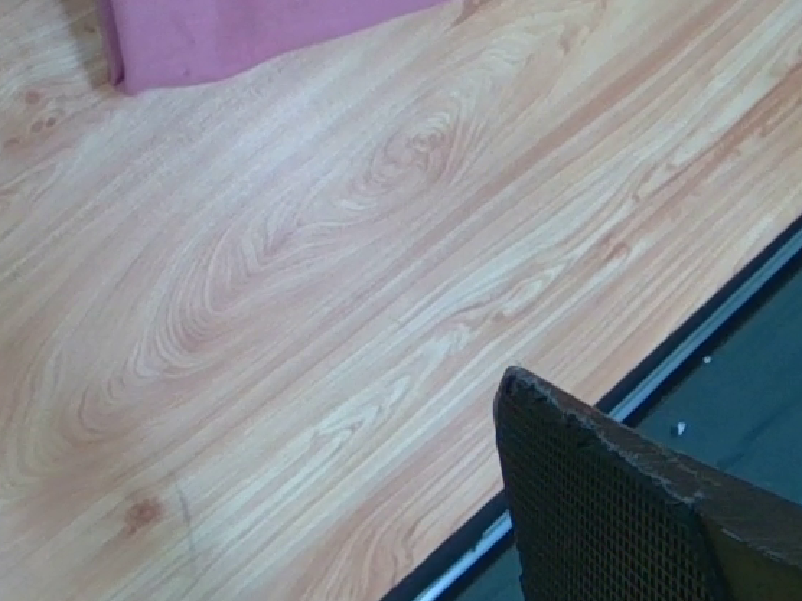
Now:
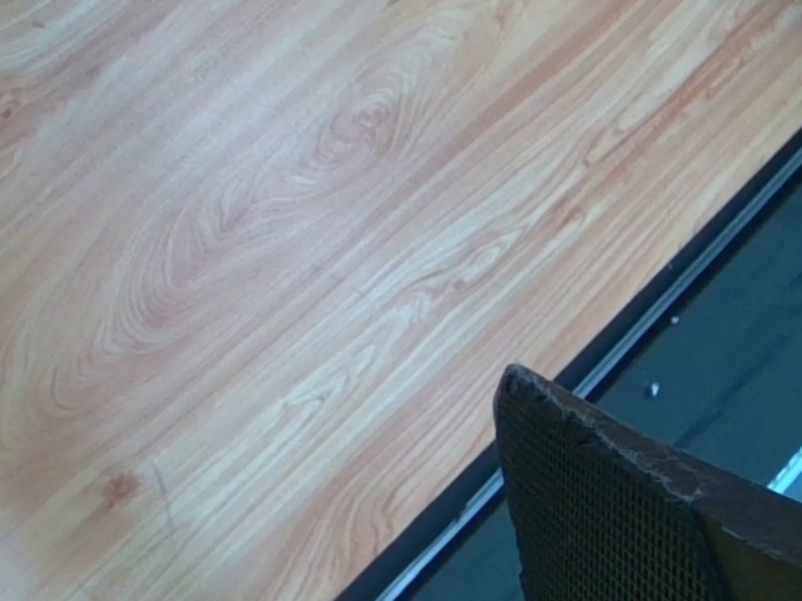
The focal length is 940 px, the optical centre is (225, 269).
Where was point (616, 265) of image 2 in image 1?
[655, 303]
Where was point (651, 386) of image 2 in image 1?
[678, 426]
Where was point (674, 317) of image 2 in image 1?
[706, 357]
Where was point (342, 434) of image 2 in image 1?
[370, 465]
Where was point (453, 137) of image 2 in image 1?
[506, 166]
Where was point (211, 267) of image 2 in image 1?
[251, 291]
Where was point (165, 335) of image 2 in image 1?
[199, 359]
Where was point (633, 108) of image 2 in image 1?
[688, 144]
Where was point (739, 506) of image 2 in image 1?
on the gripper
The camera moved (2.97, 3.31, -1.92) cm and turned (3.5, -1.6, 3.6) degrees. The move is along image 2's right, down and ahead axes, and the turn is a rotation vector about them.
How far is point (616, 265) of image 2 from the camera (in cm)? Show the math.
In image 1: (655, 303)
Lens distortion: small
Without the rotation = (655, 303) rotated by (-3.5, 1.6, -3.6) degrees = (692, 333)
Disparity in x = 692 − 616 = 76 px
Pixels from centre = 692 − 225 = 467 px
Depth = (focal length × move right − pixels from centre × move ahead) ÷ disparity = (940 × 2.97 − 467 × (-1.92)) ÷ 76 = (2791.8 − (-896.64)) ÷ 76 = 3688.44 ÷ 76 = 48.5 cm
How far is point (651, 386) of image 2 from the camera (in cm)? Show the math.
In image 1: (678, 426)
Lens distortion: small
Without the rotation = (678, 426) rotated by (-3.5, 1.6, -3.6) degrees = (727, 458)
Disparity in x = 727 − 651 = 76 px
Pixels from centre = 727 − 225 = 502 px
Depth = (focal length × move right − pixels from centre × move ahead) ÷ disparity = (940 × 2.97 − 502 × (-1.92)) ÷ 76 = (2791.8 − (-963.84)) ÷ 76 = 3755.64 ÷ 76 = 49.4 cm
